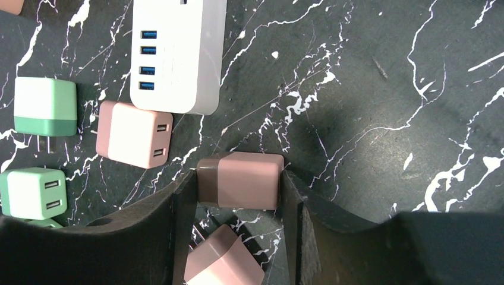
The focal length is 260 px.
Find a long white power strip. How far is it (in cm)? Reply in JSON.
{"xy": [177, 43], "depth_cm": 15.2}
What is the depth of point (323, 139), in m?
0.16
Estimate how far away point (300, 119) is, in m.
0.16
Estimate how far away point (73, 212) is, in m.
0.23
